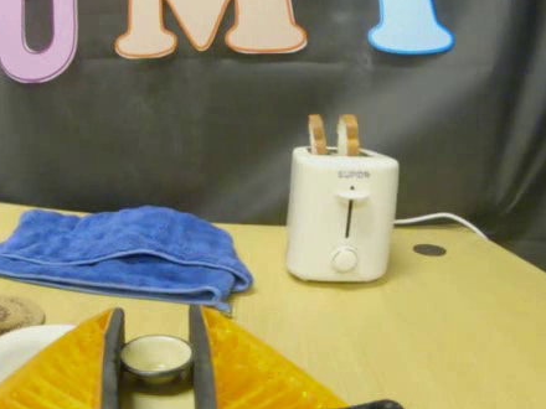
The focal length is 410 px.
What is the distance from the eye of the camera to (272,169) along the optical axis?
2.584ft

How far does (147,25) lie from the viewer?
2.328ft

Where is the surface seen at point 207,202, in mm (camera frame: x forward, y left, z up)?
(816, 134, 4)

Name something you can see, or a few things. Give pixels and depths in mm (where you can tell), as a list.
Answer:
- folded blue cloth (123,249): 445 mm
- wooden table (482,341)
- cream toaster (343,212): 463 mm

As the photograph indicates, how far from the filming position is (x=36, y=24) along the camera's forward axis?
2.303ft

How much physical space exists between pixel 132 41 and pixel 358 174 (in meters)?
0.579

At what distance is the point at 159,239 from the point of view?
494 mm

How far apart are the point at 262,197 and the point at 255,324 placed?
1.438ft

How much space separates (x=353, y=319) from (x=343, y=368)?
0.317 ft

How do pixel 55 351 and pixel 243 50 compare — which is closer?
pixel 55 351

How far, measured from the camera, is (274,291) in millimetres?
469

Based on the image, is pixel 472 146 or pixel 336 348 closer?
pixel 336 348

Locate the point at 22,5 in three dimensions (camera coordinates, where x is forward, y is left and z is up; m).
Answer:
(0.688, 0.567, 0.534)

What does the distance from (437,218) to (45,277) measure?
26.34 inches

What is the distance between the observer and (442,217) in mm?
728

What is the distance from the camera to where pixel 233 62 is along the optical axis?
729 millimetres

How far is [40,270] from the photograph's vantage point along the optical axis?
1.337ft

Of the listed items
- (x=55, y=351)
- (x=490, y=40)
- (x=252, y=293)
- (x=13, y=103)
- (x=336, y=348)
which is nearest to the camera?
(x=55, y=351)
